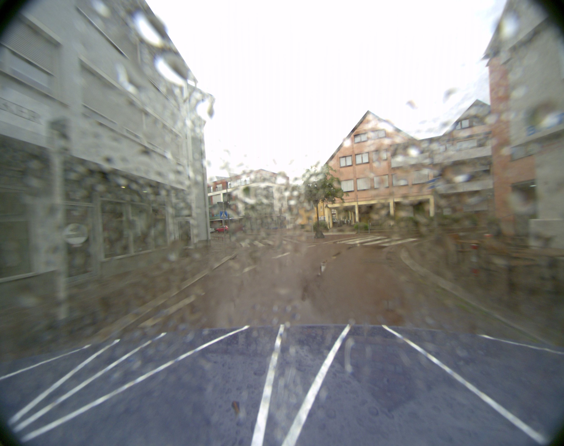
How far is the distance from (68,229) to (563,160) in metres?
13.6

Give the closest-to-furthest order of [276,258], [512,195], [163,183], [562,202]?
[562,202], [163,183], [276,258], [512,195]

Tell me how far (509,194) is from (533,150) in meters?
7.32

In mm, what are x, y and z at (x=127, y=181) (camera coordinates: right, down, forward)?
(-5304, -1502, 6750)

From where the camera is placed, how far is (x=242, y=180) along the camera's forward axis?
47.9m

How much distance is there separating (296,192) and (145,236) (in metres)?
11.0

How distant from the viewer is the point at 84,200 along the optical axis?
8.66 m

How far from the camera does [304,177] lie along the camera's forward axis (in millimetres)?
15458

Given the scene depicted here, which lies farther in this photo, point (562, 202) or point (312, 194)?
point (312, 194)

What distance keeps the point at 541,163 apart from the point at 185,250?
16.9 m

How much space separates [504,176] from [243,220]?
41.0 metres

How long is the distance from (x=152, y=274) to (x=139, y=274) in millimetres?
408

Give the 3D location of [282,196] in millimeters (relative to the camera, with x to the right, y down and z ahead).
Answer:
(-50, -6354, 44263)

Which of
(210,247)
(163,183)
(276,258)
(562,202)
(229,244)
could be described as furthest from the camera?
(229,244)

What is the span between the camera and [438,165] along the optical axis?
2402cm

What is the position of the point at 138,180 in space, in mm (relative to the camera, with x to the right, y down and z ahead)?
(-4999, -1536, 6869)

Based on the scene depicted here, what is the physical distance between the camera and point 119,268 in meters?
6.91

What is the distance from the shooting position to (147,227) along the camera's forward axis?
8.49 metres

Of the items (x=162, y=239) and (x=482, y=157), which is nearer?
(x=162, y=239)

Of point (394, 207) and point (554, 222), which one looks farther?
point (394, 207)

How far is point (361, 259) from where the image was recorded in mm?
7972

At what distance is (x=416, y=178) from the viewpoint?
22851 mm

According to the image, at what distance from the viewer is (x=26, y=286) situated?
14.8 ft
